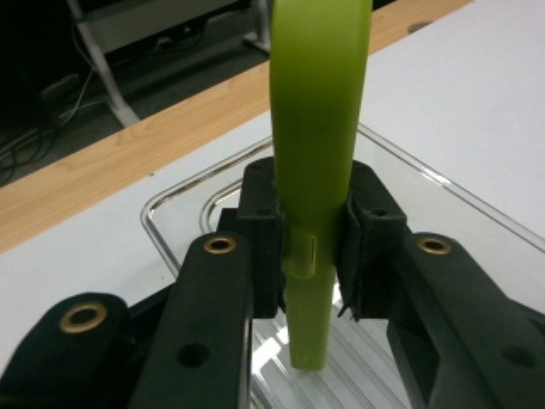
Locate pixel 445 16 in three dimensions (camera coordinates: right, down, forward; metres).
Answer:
(0.186, -0.203, 0.393)

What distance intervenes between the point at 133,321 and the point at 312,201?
0.153 ft

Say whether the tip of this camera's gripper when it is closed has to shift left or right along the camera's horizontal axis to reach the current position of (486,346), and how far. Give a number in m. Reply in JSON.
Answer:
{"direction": "right", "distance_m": 0.019}

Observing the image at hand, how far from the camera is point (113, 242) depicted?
0.227 m

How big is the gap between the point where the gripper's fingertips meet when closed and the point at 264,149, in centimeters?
16.8

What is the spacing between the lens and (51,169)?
0.313 meters

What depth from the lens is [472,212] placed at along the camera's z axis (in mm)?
215

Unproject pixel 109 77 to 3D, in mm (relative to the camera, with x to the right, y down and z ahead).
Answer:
(-617, -482, 1407)

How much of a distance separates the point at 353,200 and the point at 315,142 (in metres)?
0.019

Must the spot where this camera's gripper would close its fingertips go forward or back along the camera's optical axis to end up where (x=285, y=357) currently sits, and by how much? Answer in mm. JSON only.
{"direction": "forward", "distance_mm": 58}

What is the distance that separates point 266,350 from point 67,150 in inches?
59.81

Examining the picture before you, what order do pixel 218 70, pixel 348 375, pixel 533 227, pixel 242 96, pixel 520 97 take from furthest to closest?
pixel 218 70
pixel 242 96
pixel 520 97
pixel 533 227
pixel 348 375

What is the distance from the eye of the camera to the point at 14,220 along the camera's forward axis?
27.5 centimetres

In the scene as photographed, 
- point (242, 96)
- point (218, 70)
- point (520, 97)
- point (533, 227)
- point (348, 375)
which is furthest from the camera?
point (218, 70)

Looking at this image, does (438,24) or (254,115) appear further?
(438,24)

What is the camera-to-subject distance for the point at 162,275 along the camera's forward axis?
207 millimetres

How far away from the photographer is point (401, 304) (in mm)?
79

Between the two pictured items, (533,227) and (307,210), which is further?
(533,227)

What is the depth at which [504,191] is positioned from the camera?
223 mm

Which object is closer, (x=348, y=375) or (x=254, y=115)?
(x=348, y=375)

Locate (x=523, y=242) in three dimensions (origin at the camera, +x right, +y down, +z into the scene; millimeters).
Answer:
(137, 21, 197)

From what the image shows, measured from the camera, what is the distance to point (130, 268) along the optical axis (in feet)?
0.697

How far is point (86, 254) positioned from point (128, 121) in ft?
4.620

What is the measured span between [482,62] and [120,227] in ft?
1.083

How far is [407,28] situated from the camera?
41.8cm

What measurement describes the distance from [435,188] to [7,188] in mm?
327

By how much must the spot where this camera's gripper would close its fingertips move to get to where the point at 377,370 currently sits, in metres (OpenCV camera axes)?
(0.034, 0.071, 0.049)
